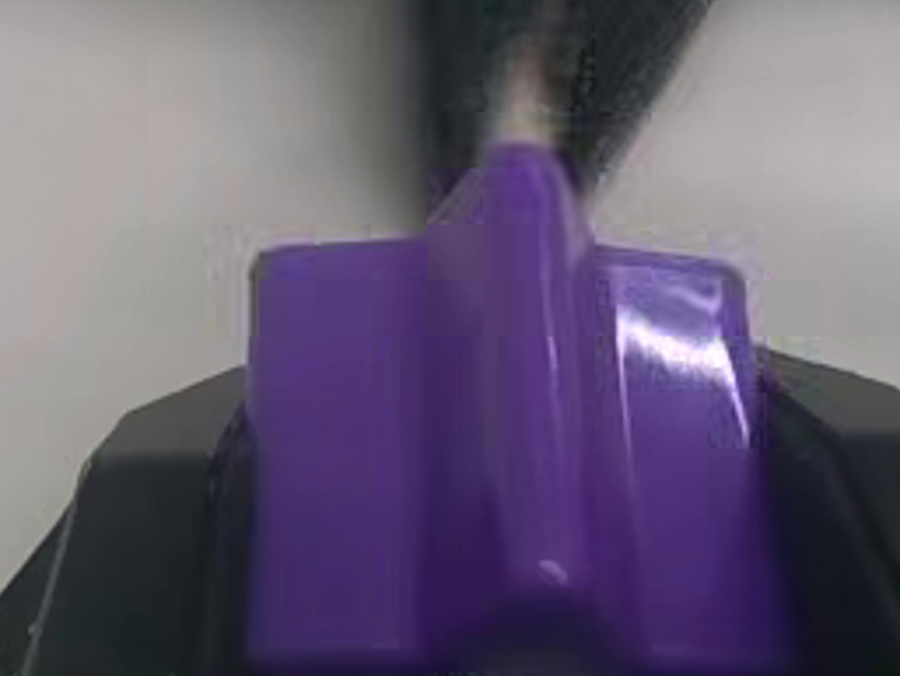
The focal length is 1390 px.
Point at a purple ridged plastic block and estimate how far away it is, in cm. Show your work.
Location: (499, 404)
Edges: (257, 467), (758, 467)
Span in pixels = 758 − 257 = 501 px
True span ≈ 2.9 cm
Distance from the camera = focal length × true span ÷ span in pixels = 1390 × 2.9 ÷ 501 = 8.0 cm
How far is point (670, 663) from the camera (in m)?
0.073
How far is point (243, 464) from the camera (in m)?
0.079
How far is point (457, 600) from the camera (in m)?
0.072
